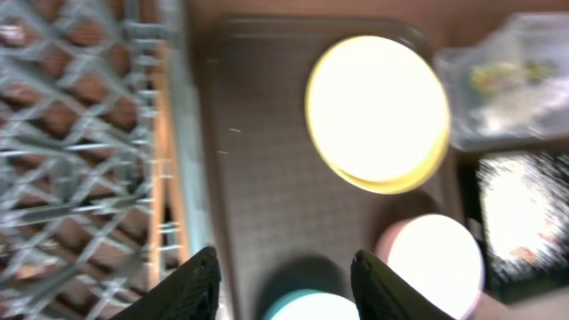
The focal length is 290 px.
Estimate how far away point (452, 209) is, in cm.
37.2
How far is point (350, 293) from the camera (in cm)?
33.1
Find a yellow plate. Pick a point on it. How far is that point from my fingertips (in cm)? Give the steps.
Where the fingertips would meet: at (283, 262), depth ≈ 9.5 cm
Yellow plate: at (378, 116), depth ≈ 35.5 cm
Forward = object depth − fingertip depth = 35.5 − 9.5 = 26.0 cm
Right of the fingertips ≈ 11.4 cm
Down from the fingertips ≈ -8.9 cm
Straight-line distance = √(forward² + right² + down²) = √(26.0² + 11.4² + (-8.9)²) = 29.8 cm
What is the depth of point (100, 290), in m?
0.261
